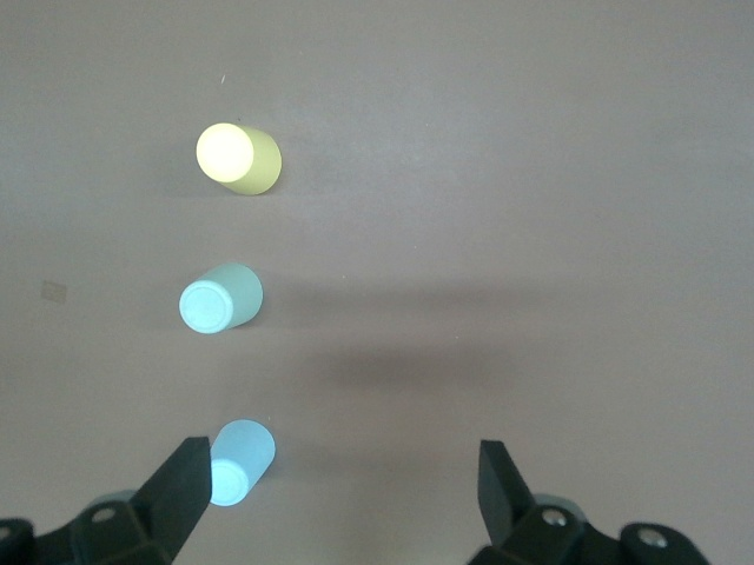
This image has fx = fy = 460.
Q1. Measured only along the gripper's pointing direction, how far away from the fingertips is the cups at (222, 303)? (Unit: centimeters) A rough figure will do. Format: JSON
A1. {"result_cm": 30}

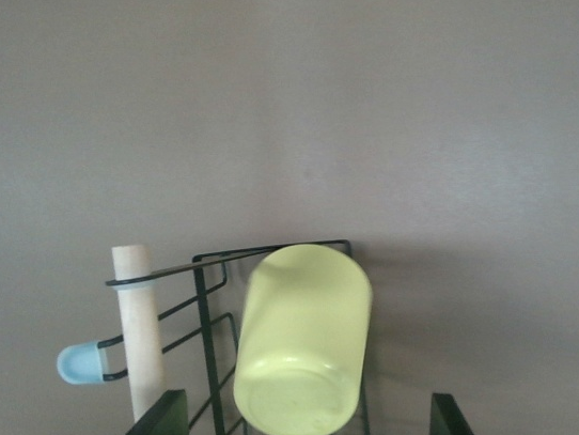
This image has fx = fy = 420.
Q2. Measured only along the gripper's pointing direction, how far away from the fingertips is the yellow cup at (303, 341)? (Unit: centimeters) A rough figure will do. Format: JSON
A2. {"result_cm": 2}

